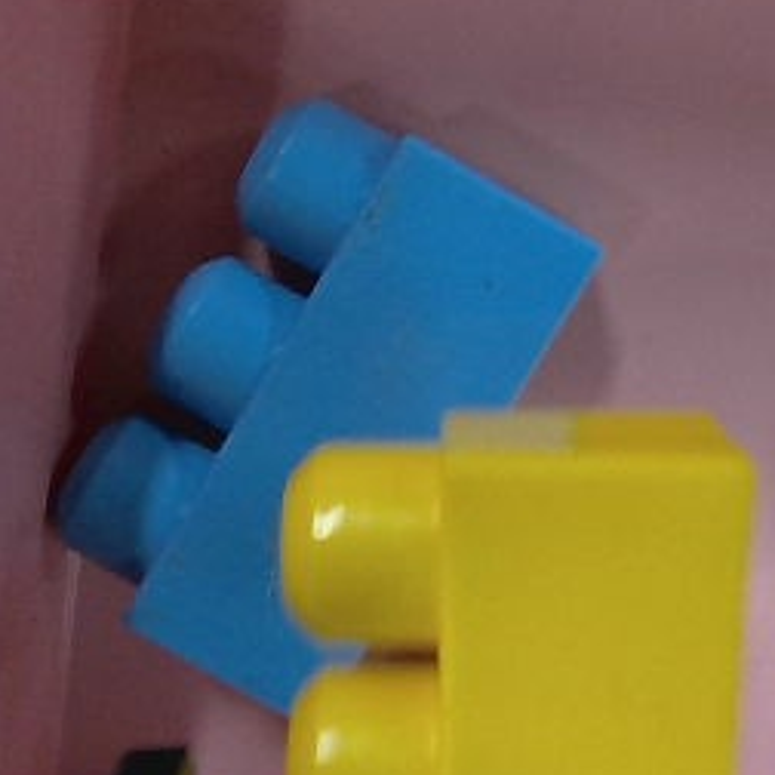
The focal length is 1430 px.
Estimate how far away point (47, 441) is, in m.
0.244
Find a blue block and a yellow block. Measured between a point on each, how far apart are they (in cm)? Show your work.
Blue block: at (447, 290), depth: about 23.5 cm
Yellow block: at (536, 567), depth: about 16.7 cm
Offset across the image: about 3.4 cm
Depth offset = 23.5 - 16.7 = 6.8 cm
Straight-line distance = sqrt(offset across the image^2 + depth offset^2) = sqrt(3.4^2 + 6.8^2) = 7.6 cm
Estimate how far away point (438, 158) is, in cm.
23.3
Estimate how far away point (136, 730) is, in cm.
27.5
